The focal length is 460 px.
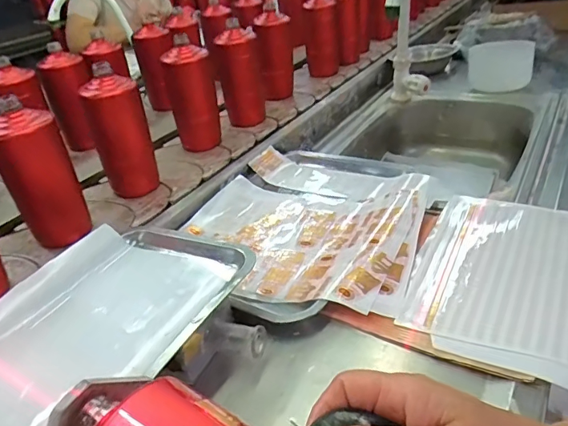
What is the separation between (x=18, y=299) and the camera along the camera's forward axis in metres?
0.465

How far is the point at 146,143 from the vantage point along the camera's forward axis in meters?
0.698

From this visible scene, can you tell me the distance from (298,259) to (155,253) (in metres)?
0.170

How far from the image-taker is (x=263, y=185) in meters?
0.743

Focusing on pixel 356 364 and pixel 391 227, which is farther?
pixel 391 227

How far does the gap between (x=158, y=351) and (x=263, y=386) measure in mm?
102

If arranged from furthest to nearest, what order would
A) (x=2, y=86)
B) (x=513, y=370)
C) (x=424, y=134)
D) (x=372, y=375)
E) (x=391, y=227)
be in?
(x=424, y=134) → (x=2, y=86) → (x=391, y=227) → (x=513, y=370) → (x=372, y=375)

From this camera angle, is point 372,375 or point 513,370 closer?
point 372,375

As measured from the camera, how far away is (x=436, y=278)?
19.73 inches

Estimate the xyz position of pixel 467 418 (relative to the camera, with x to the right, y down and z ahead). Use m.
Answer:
(0.088, 0.098, 0.221)

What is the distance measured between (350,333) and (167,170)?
1.504 feet

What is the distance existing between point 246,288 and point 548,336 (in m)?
0.300

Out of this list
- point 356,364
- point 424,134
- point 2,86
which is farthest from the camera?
point 424,134

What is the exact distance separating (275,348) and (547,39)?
1.097m

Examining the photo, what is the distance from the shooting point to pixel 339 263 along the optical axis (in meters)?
0.525

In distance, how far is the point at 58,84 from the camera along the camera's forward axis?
83.1 cm

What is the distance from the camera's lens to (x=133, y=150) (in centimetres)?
68.9

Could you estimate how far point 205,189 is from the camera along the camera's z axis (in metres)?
0.692

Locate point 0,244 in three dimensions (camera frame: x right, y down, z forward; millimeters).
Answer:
(-393, 44, 642)

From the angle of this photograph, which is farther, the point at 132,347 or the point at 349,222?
the point at 349,222

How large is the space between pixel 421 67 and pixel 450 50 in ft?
0.254

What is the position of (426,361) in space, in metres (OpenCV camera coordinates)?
(0.127, 0.132, 0.412)

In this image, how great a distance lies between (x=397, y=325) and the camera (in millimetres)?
448
